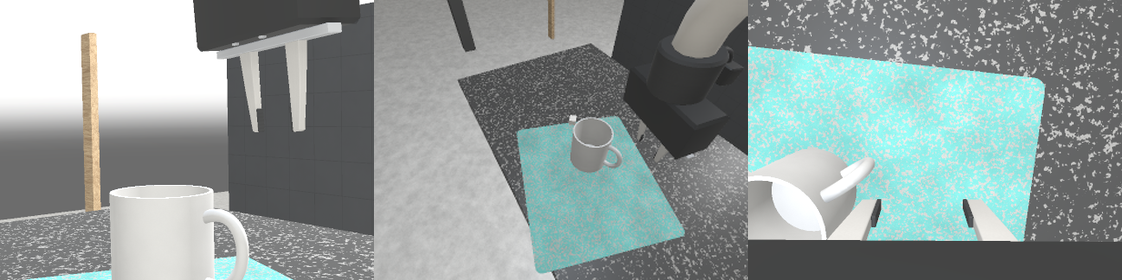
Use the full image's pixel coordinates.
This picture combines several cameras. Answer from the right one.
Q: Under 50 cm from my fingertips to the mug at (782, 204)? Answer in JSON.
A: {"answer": true}
